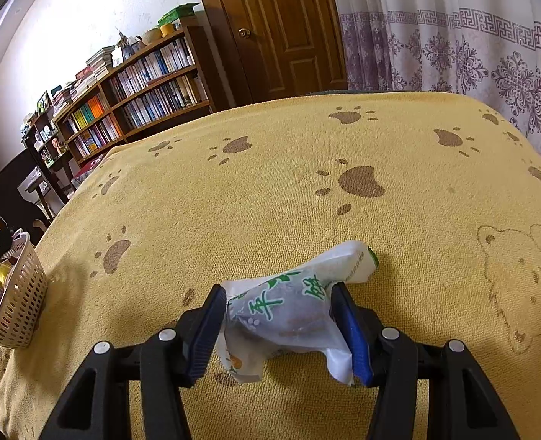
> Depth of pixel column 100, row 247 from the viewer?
~222 mm
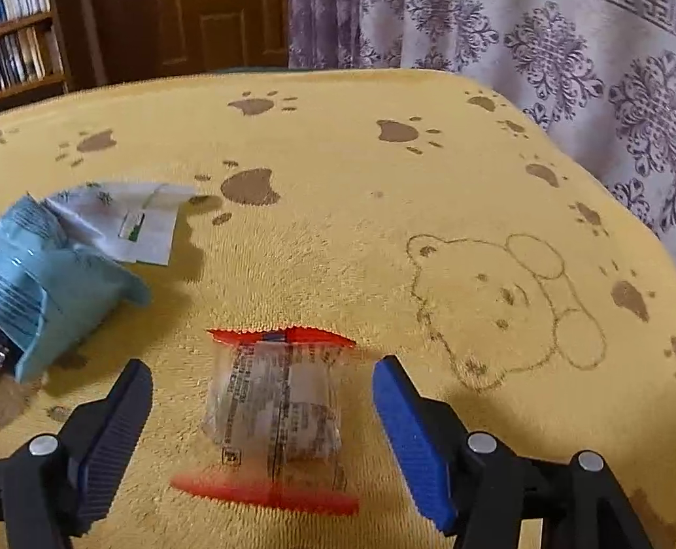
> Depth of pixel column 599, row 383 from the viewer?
~161 mm
